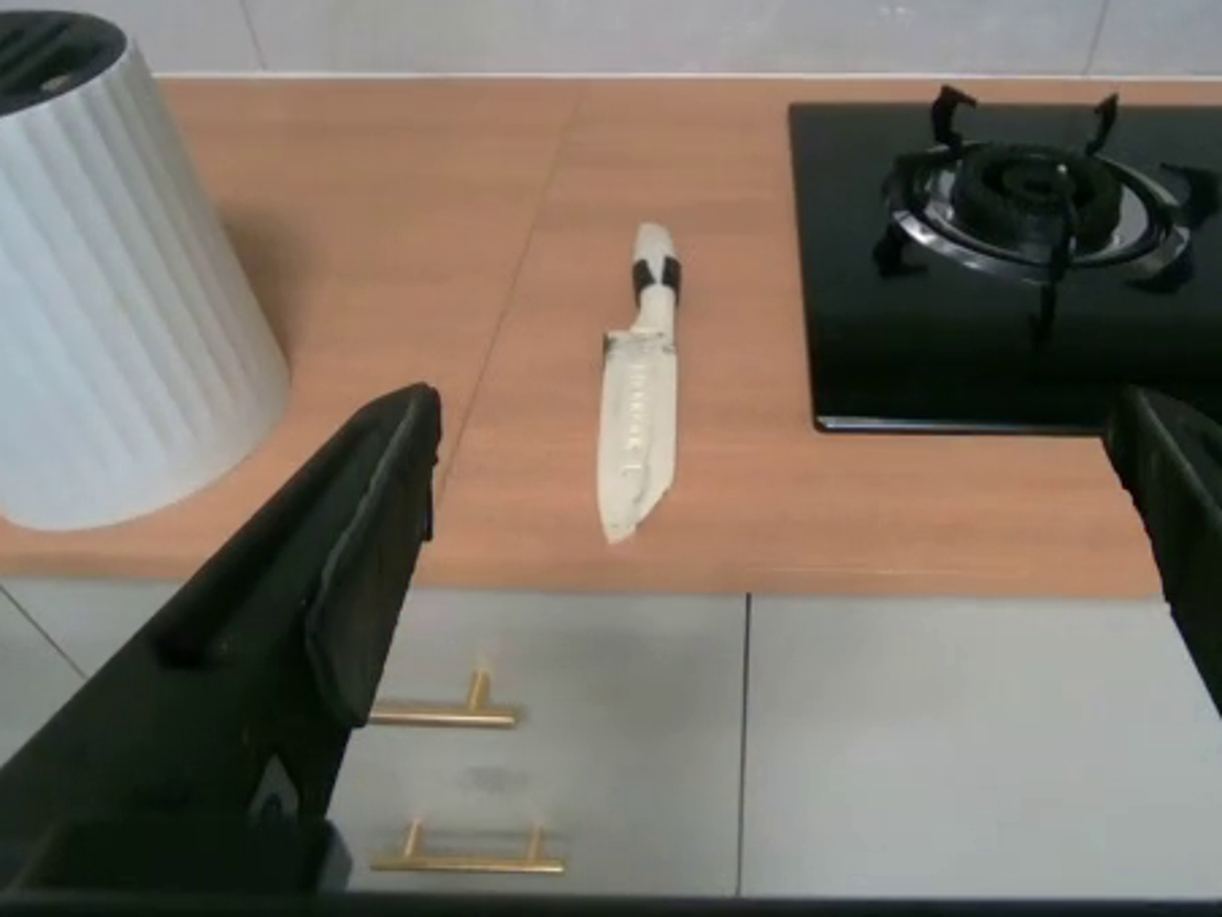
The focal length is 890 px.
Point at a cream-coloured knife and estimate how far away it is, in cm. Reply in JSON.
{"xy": [636, 409], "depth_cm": 47.1}
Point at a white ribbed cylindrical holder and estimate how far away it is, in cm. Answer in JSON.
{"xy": [55, 255], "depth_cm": 35.6}
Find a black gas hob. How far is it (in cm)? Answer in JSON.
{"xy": [1150, 255], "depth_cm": 59.3}
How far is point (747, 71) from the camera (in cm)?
84.8
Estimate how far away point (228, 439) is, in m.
0.455
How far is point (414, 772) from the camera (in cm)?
59.7
